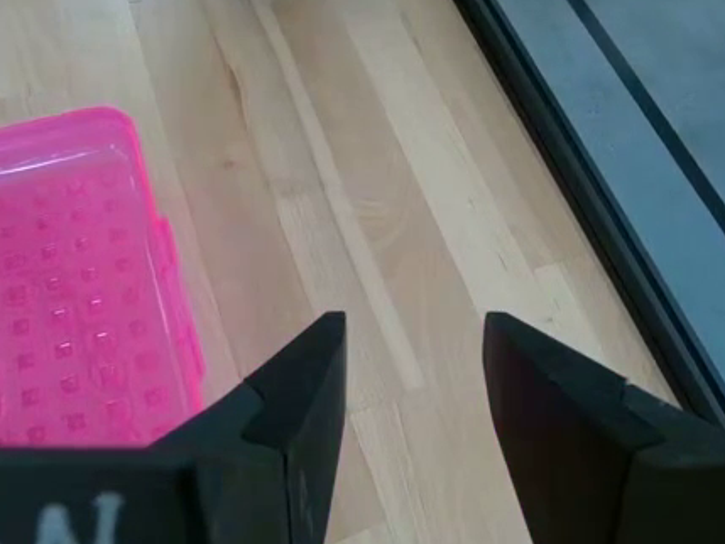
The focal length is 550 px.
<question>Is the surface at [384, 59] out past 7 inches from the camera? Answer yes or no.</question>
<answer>yes</answer>
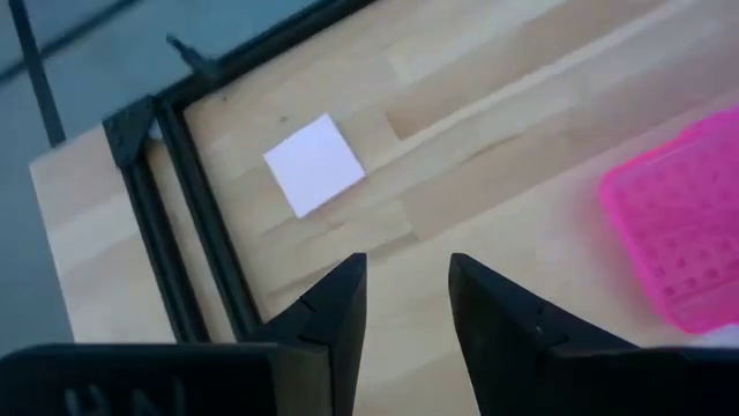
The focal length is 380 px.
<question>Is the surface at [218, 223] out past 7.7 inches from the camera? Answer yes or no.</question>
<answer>yes</answer>
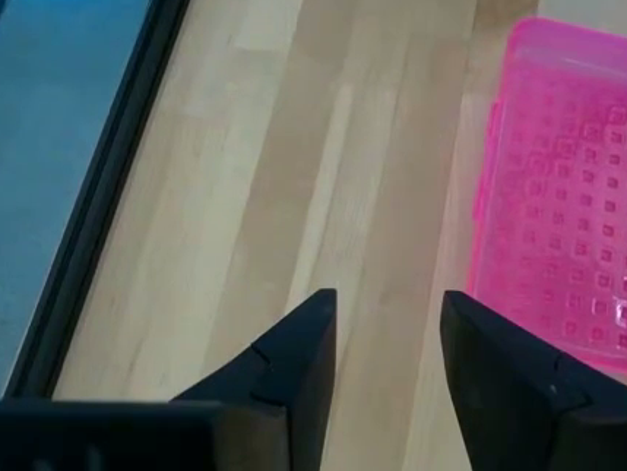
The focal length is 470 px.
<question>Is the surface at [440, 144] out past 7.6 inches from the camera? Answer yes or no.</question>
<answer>yes</answer>
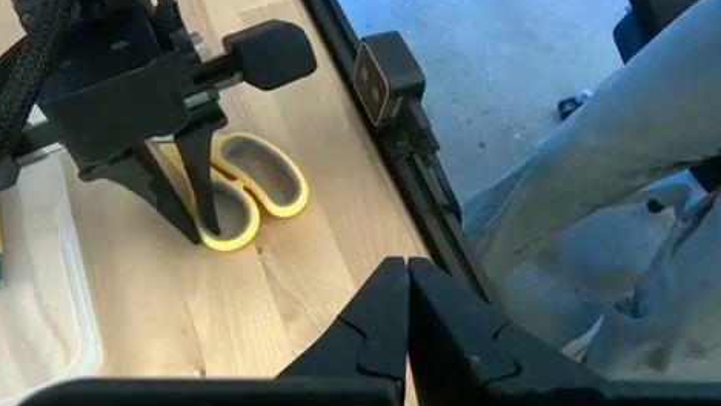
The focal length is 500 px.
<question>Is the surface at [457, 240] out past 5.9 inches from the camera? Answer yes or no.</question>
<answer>yes</answer>
